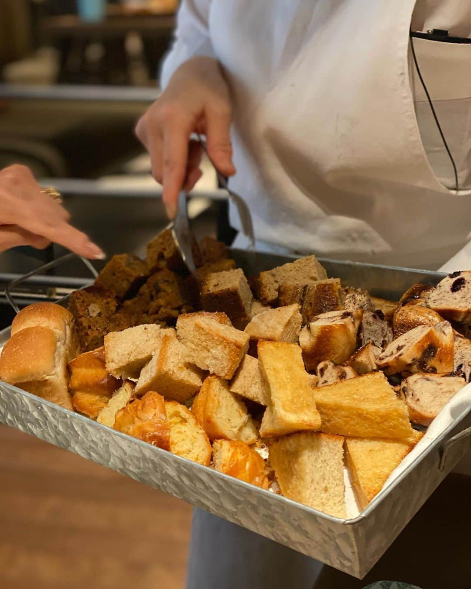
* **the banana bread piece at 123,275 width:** 1.8 inches
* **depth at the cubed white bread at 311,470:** 29.2 inches
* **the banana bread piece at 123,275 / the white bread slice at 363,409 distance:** 13.2 inches
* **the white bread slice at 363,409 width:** 2.1 inches
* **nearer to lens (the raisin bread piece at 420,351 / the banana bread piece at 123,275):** the raisin bread piece
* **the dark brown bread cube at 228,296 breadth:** 1.9 inches
